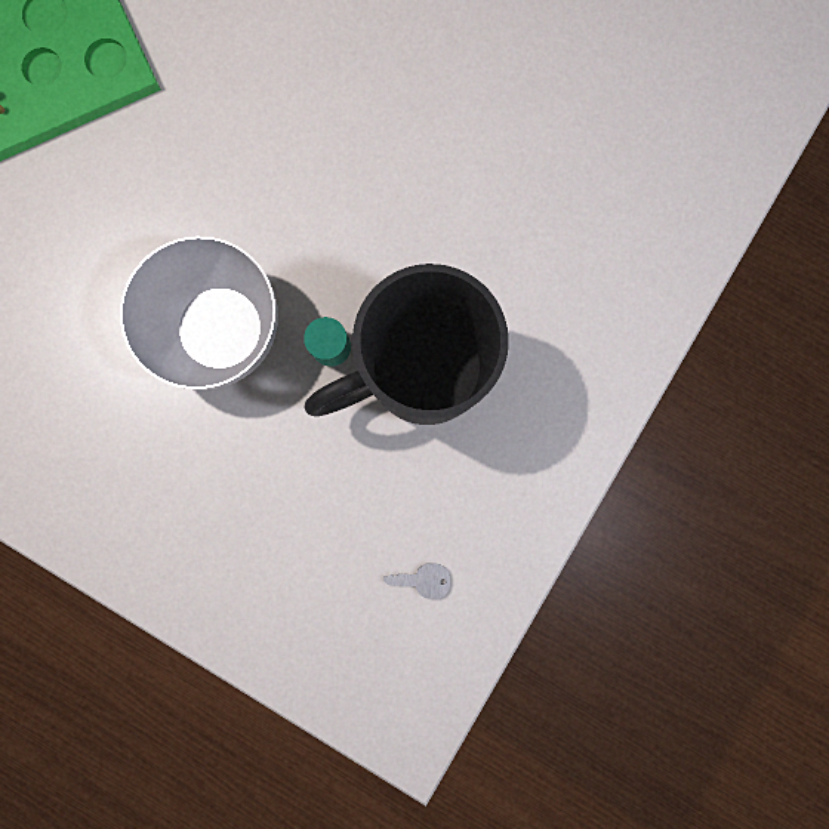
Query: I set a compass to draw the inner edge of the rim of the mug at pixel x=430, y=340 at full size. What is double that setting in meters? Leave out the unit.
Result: 0.077
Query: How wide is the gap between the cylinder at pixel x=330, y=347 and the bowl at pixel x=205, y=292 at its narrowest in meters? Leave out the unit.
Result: 0.018
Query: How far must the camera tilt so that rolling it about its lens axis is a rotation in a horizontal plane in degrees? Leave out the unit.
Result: 4
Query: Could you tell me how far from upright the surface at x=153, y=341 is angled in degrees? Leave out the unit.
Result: 24
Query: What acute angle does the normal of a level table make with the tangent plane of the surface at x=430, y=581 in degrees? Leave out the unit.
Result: 90
